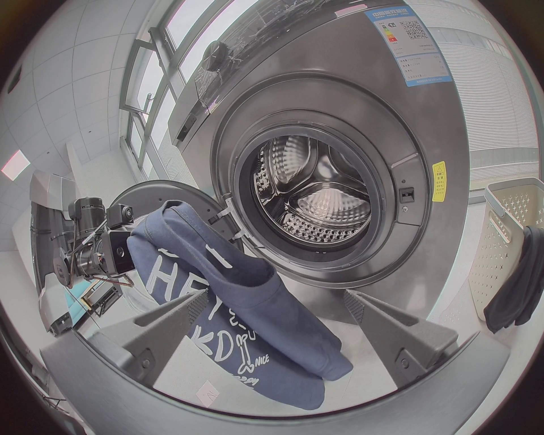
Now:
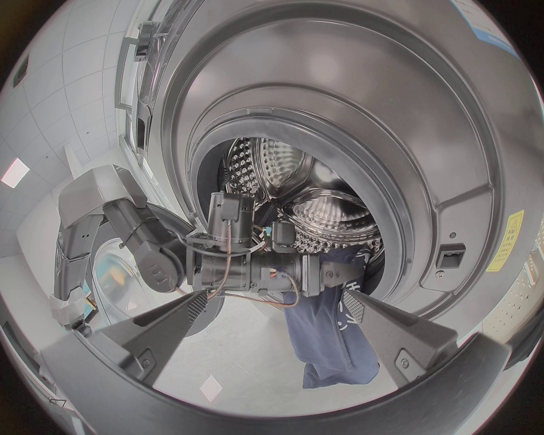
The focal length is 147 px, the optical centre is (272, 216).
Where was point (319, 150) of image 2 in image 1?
[333, 142]
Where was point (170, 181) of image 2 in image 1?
[210, 167]
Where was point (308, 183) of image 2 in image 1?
[311, 179]
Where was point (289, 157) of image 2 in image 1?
[297, 158]
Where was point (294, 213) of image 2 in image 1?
[298, 206]
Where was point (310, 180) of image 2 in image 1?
[314, 176]
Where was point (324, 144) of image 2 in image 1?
[335, 140]
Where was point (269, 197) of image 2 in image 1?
[277, 192]
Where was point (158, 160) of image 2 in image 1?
[201, 149]
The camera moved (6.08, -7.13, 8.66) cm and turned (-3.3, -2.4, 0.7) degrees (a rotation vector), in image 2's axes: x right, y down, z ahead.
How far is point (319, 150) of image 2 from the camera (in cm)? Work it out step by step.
Match in image 1: (333, 142)
Lens distortion: too large to triangulate
Estimated depth ≈ 8.5 cm
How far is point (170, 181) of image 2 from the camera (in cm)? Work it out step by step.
Match in image 1: (210, 167)
Lens distortion: too large to triangulate
Estimated depth ≈ 25.3 cm
